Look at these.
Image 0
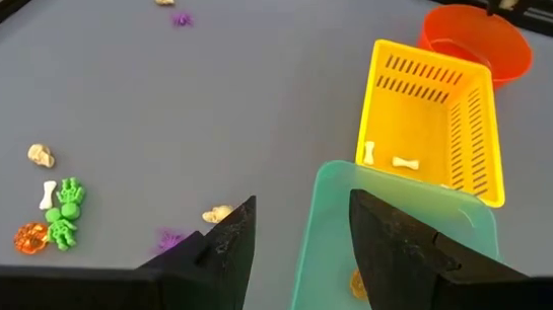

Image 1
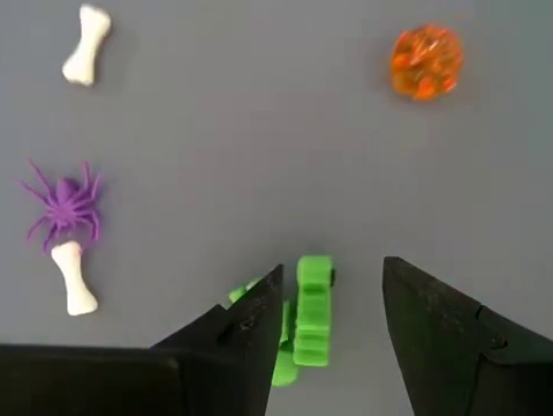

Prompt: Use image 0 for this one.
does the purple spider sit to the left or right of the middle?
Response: left

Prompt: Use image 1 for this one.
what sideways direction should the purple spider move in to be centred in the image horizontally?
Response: right

